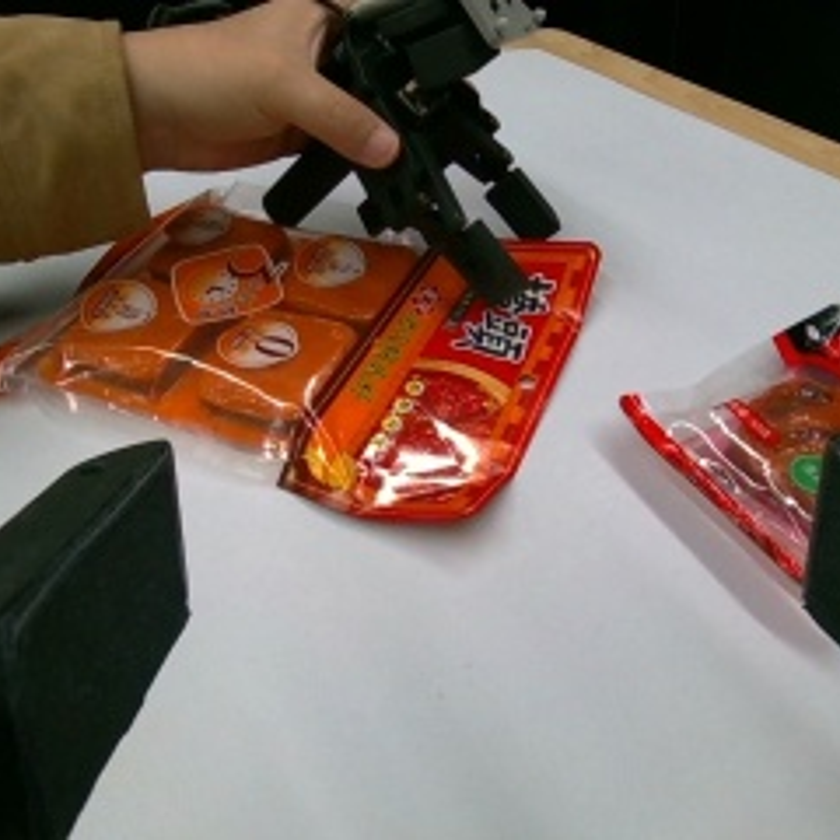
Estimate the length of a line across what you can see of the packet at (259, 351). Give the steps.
True span ≈ 24.7 cm
Edge pixels: (40, 322), (550, 390)
Span in pixels = sqrt((550 - 40)^2 + (390 - 322)^2) = 515 px
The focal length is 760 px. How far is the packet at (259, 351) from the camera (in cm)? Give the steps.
Depth = focal length * true span / span in pixels = 760 * 24.7 / 515 = 36.5 cm
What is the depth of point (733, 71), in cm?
151.5
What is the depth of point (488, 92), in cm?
56.6
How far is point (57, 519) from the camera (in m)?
0.07
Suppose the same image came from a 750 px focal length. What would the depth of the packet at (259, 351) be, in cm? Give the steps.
Depth = focal length * true span / span in pixels = 750 * 24.7 / 515 = 36.0 cm
